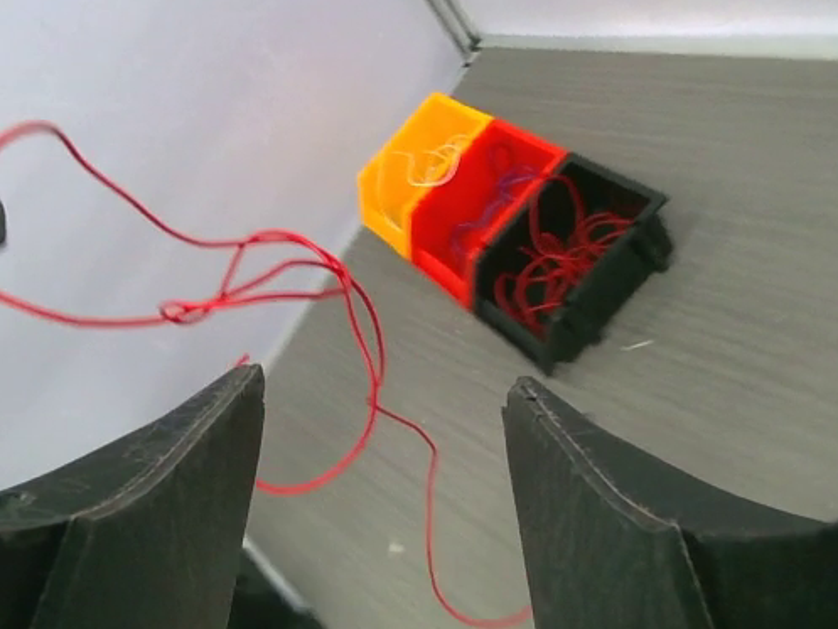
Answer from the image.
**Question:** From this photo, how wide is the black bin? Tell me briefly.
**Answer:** 12.8 cm or so.

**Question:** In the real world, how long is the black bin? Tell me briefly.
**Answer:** Somewhere around 18.1 cm.

